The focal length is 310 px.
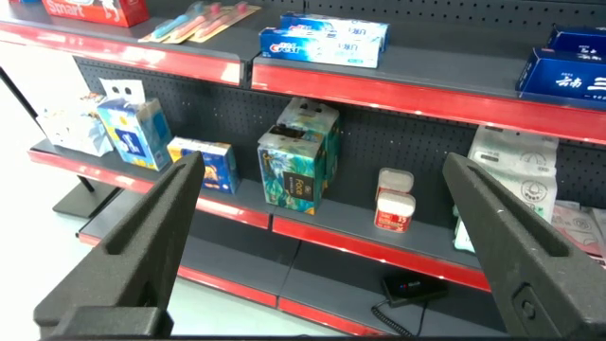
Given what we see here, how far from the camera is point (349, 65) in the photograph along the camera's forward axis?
49.1cm

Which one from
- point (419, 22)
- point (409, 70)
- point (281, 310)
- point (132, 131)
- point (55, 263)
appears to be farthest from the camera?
point (55, 263)

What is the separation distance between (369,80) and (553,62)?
226 mm

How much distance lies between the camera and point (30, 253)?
3.742 feet

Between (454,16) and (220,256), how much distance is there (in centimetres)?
93.2

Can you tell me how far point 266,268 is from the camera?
1.018 metres

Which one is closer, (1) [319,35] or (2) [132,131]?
(1) [319,35]

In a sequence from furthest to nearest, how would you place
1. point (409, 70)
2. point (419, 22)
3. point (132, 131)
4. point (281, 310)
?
point (281, 310)
point (132, 131)
point (419, 22)
point (409, 70)

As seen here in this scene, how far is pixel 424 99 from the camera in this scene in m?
0.448

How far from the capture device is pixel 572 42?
0.450 metres

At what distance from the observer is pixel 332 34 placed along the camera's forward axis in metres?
0.490

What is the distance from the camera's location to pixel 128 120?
2.495ft

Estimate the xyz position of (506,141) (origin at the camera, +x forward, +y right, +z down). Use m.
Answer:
(0.723, 0.476, -0.084)

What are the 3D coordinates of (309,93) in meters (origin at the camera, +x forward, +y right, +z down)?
(0.492, 0.010, -0.133)

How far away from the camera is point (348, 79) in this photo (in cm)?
47.0

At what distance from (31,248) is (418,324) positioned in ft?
4.565

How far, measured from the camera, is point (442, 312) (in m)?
0.942

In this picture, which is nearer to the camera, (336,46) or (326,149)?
(336,46)

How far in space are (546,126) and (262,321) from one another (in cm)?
90.4

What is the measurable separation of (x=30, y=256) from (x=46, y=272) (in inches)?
4.37

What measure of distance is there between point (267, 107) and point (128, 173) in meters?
0.425

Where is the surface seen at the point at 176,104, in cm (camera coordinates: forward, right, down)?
(98.9, -40.6, -23.3)

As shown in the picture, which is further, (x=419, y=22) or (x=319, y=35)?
(x=419, y=22)
